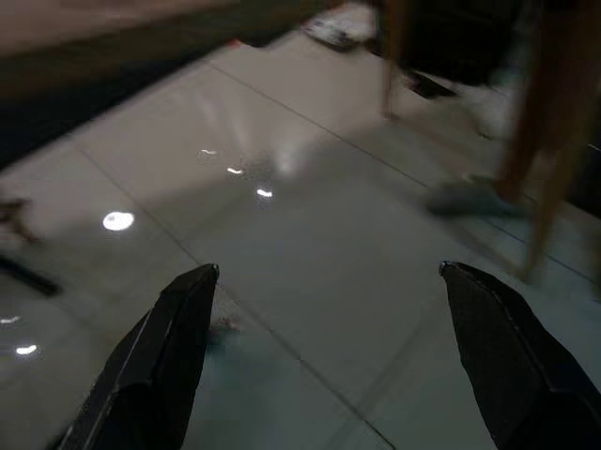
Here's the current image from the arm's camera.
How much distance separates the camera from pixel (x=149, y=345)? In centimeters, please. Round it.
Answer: ~7 cm
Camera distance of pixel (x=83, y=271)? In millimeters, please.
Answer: ~901 mm
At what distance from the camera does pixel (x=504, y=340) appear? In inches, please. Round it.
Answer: ~3 in
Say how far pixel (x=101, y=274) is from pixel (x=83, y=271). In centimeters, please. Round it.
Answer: ~5 cm
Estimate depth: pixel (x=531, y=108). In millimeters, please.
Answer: ~829 mm
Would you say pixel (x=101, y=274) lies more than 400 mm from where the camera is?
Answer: Yes
